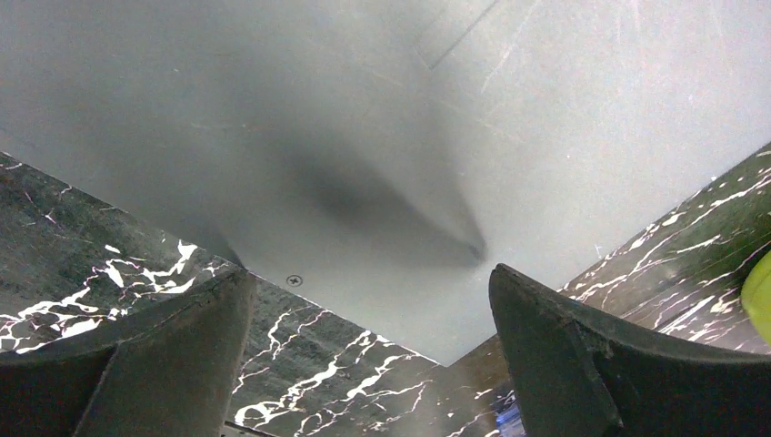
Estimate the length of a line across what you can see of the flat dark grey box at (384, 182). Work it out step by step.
Real span ≈ 30.9 cm
Edge pixels: (66, 182), (709, 182)
Span in pixels = 709 − 66 = 643 px
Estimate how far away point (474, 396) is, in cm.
31.4
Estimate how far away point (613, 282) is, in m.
0.255
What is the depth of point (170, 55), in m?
0.132
